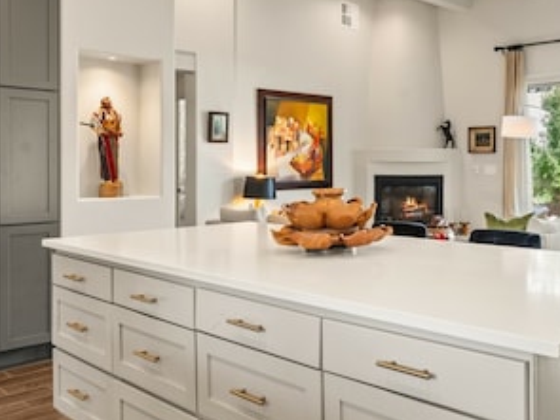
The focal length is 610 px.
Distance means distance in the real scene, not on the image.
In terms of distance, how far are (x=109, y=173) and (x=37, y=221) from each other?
704mm

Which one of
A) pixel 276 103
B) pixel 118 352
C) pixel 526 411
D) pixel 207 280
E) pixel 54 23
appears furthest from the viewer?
pixel 276 103

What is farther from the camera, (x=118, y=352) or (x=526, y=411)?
(x=118, y=352)

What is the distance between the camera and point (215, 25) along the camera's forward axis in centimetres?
653

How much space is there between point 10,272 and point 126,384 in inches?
85.2

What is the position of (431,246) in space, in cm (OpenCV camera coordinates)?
(59, 14, 231)

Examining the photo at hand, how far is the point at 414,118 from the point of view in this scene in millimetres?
7647

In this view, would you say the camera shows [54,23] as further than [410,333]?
Yes

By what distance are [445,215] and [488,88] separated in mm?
1717

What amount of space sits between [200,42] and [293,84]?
128 centimetres

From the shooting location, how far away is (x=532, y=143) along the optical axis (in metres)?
7.08

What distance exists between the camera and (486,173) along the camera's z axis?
24.2 feet

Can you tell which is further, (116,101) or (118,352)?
(116,101)

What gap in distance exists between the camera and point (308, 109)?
7374 millimetres

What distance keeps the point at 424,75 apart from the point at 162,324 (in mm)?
6284

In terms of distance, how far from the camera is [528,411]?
3.66ft

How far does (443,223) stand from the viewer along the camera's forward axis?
265 inches

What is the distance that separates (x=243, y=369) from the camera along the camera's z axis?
182 cm

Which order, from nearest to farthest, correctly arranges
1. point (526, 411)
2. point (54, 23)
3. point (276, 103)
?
point (526, 411) < point (54, 23) < point (276, 103)

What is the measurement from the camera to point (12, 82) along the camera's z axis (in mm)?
4179

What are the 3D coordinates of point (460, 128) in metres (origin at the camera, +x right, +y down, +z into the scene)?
(2.35, -1.06, 7.61)

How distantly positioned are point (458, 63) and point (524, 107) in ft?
3.75

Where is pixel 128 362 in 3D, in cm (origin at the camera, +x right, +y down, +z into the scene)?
(-52, 54, 239)
